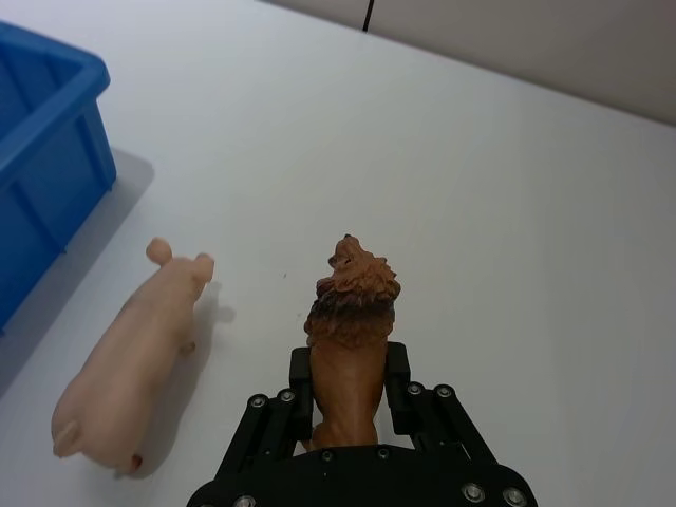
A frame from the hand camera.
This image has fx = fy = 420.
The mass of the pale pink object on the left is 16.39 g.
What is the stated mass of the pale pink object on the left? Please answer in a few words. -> 16.39 g
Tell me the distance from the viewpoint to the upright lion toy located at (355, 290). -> 15.8 cm
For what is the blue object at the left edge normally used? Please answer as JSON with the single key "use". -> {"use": "holding and storing items"}
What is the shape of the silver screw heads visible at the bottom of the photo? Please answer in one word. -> Round
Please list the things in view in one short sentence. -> A toy lion, a toy pig, a blue bin and a black gripper are in view on a white surface.
